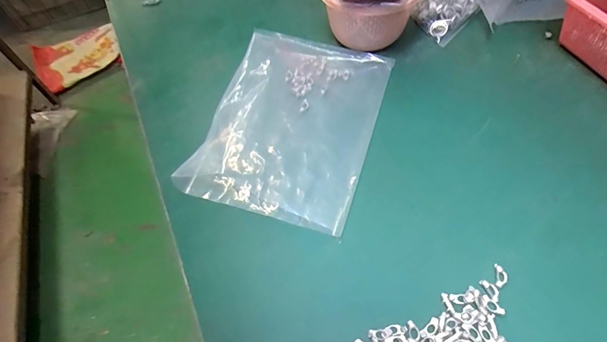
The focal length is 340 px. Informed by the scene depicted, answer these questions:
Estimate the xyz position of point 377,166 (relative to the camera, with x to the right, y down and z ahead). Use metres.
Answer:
(0.086, -0.006, 0.397)

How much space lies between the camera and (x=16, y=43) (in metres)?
2.032

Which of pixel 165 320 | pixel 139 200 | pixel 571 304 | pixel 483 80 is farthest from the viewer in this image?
pixel 139 200

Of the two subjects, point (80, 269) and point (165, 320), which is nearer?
point (165, 320)

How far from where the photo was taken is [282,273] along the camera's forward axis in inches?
13.53

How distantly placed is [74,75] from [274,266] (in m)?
2.146

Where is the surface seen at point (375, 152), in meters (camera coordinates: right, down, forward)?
(0.086, -0.022, 0.408)

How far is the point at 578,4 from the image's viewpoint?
0.451 meters

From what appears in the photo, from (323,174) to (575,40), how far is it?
411mm

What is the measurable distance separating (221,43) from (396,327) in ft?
1.561

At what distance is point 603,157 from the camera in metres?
0.390

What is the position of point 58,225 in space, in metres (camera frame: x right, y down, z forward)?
(-0.946, 0.209, 1.320)

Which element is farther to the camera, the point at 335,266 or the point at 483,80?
the point at 483,80

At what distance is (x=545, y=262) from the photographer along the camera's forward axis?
13.24 inches

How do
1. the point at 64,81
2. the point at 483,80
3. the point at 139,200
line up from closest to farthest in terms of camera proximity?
the point at 483,80
the point at 139,200
the point at 64,81

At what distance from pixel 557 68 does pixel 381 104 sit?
262 mm

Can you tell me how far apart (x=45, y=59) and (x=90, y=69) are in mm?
356

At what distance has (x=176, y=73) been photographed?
0.531 m

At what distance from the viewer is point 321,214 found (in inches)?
14.69

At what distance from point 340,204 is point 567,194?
24.7 centimetres

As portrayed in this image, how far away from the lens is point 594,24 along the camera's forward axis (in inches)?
17.92

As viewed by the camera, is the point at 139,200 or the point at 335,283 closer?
the point at 335,283

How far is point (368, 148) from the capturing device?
0.414m
